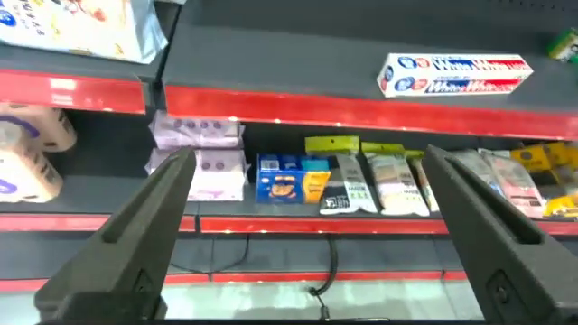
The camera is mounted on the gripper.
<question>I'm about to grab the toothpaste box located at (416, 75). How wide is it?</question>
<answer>54 millimeters.</answer>
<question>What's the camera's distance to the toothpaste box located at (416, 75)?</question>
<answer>380 millimeters.</answer>
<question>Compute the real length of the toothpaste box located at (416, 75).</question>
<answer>218 millimeters.</answer>
